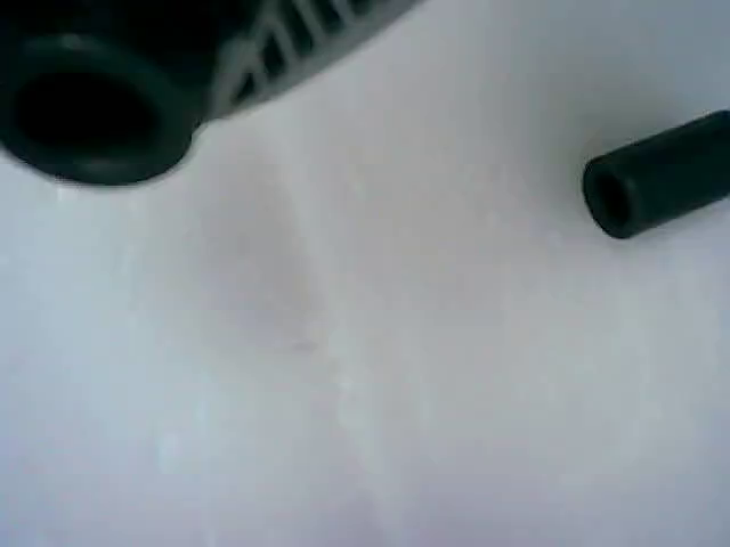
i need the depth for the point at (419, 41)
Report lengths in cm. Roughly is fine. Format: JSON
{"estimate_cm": 22}
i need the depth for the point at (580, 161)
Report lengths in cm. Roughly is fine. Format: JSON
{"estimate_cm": 21}
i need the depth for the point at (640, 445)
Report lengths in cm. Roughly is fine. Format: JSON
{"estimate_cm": 20}
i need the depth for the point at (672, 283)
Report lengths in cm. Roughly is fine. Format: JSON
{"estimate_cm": 20}
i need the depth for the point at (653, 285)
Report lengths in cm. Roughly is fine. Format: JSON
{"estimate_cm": 20}
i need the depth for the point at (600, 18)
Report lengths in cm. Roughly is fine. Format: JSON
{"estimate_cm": 21}
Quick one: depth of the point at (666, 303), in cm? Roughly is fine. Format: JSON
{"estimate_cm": 20}
